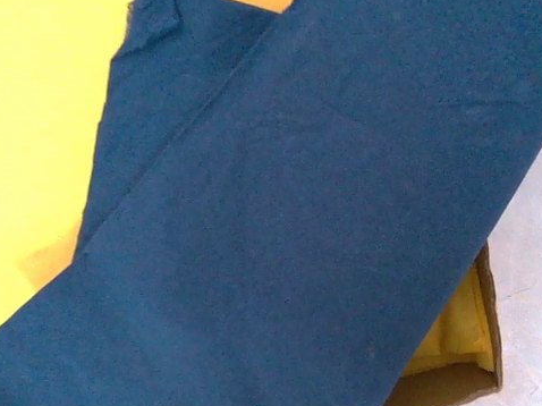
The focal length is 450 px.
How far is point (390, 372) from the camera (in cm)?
11.8
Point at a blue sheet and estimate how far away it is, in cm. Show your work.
Position in the image: (261, 278)
Edges: (141, 149), (431, 322)
Apparent size = sqrt((431 - 141)**2 + (322 - 149)**2) = 338 px
Physical size ~ 9.9 cm
Depth = focal length * physical size / apparent size = 450 * 9.9 / 338 = 13.2 cm
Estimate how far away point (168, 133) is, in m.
0.13
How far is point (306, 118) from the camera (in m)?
0.12
